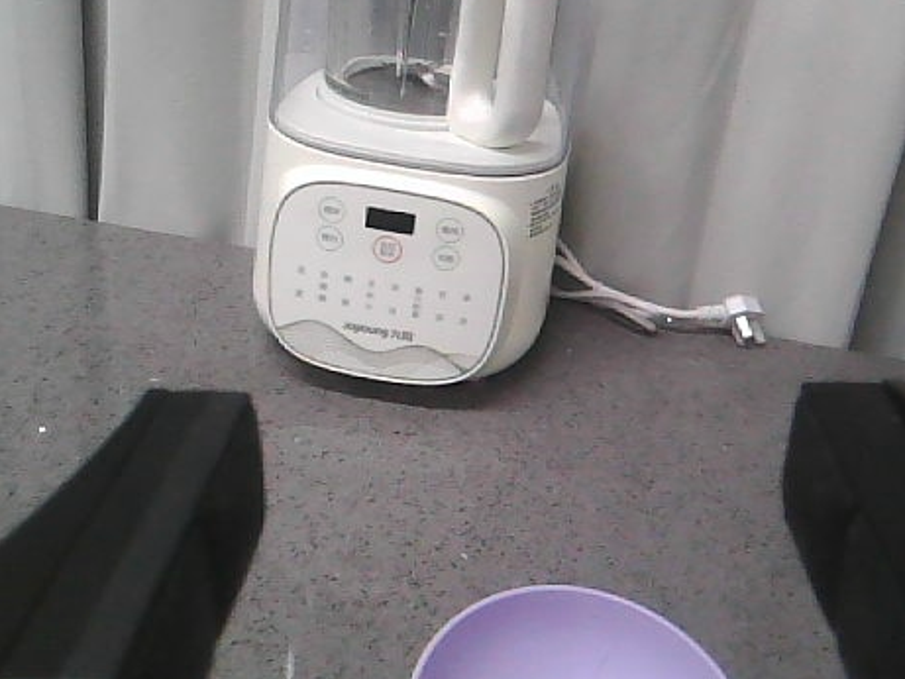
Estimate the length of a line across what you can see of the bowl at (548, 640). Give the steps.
Actual span ≈ 11.1 cm
Opposite edges: (430, 640), (692, 640)
Span in the image = 692 - 430 = 262 px
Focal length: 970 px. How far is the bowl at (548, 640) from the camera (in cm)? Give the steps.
Depth = focal length × actual span / span in the image = 970 × 11.1 / 262 = 41.1 cm
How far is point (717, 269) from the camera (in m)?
0.803
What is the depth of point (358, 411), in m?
0.631
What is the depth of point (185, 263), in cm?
78.0
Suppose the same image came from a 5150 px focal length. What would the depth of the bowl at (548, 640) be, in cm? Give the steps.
Depth = focal length × actual span / span in the image = 5150 × 11.1 / 262 = 218.2 cm
